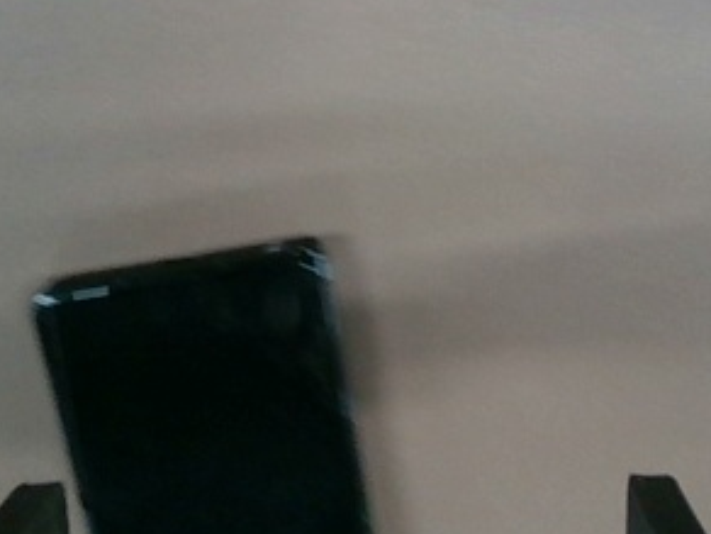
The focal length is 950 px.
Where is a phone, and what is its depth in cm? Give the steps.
Pixel: (196, 371)
Edges: (89, 518), (360, 472)
Apparent span = √((360 − 89)² + (518 − 472)²) = 275 px
True span ≈ 6.9 cm
Depth = focal length × true span / apparent span = 950 × 6.9 / 275 = 23.8 cm
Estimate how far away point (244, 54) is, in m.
0.222
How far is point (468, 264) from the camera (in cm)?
23.9
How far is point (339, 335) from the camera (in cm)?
23.6
